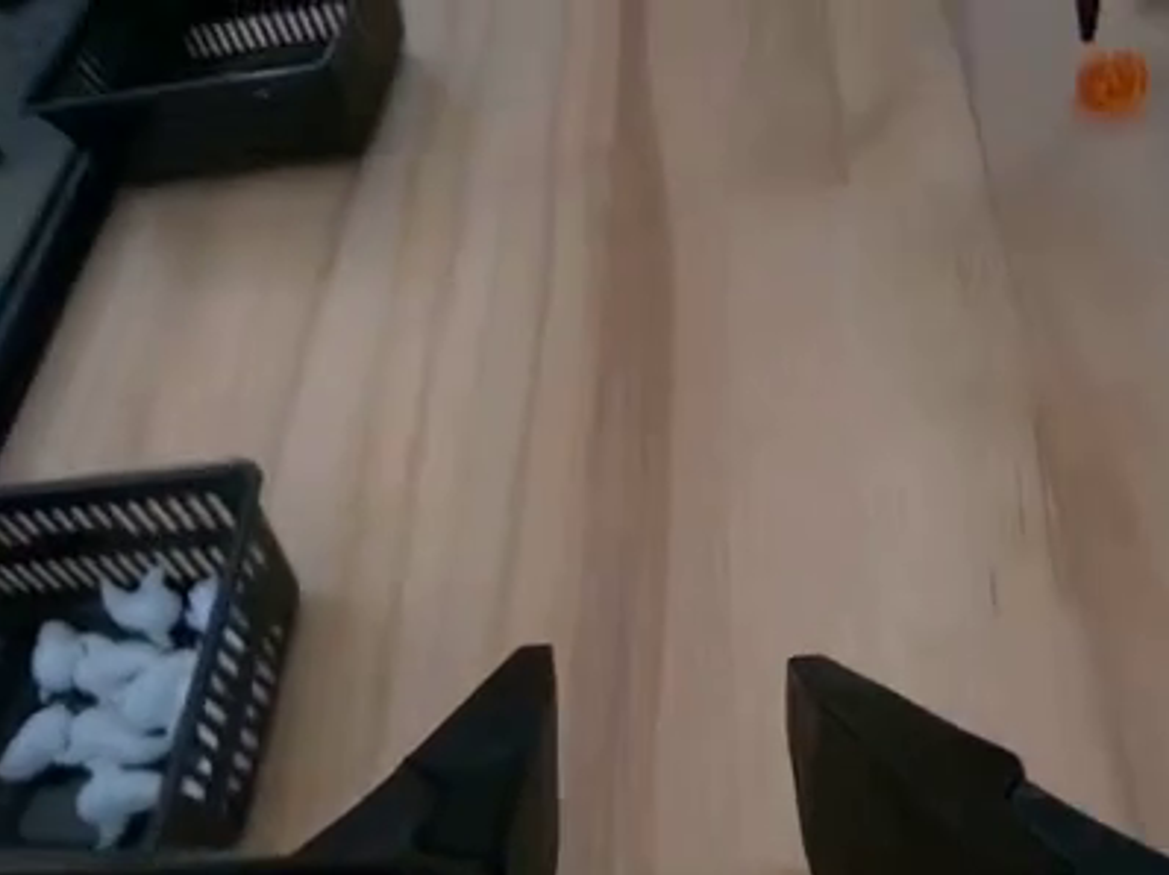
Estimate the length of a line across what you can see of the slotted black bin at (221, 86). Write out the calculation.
True size ~ 15.6 cm
Opposite edges: (30, 89), (386, 89)
Size in the image = 386 - 30 = 356 px
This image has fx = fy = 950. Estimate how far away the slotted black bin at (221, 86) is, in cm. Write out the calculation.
Depth = focal length * true size / size in the image = 950 * 15.6 / 356 = 41.6 cm
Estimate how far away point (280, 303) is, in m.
0.386
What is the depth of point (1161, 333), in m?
0.289
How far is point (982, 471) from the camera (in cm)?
27.9
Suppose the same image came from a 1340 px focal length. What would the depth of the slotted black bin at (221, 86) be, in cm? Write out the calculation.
Depth = focal length * true size / size in the image = 1340 * 15.6 / 356 = 58.7 cm
